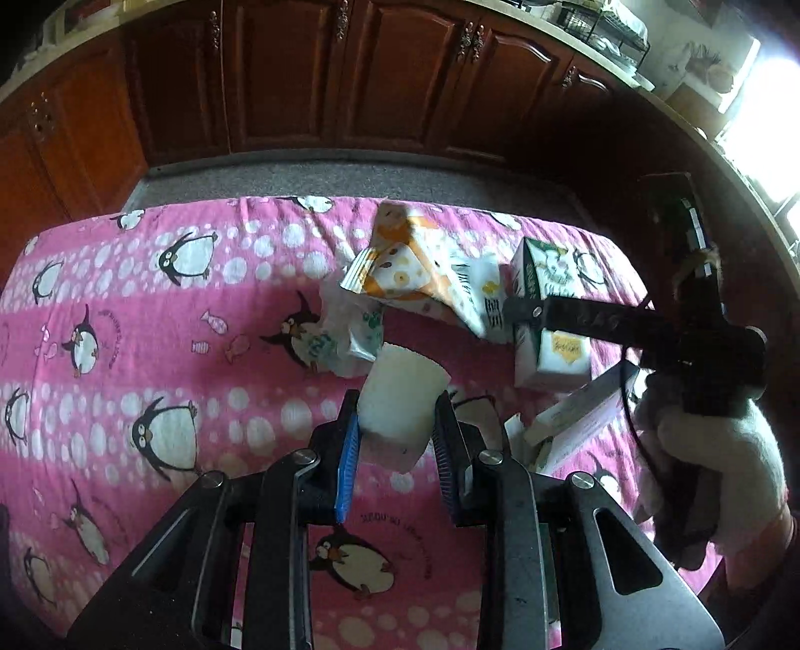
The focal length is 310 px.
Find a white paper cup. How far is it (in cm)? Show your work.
Pixel: (400, 400)
Opposite edges: (377, 464), (416, 353)
Apparent size = sqrt((416 - 377)^2 + (464 - 353)^2) = 118 px
Real size ≈ 4.6 cm
Distance = focal length * real size / apparent size = 310 * 4.6 / 118 = 12.1 cm
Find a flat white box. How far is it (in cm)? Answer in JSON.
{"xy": [580, 420], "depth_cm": 14.9}
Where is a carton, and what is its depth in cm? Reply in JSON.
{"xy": [565, 367], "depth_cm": 17.5}
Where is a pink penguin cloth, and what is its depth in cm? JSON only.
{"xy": [150, 310], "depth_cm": 17.2}
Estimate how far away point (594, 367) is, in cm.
22.8
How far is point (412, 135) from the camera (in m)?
1.020
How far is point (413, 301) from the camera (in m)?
0.160
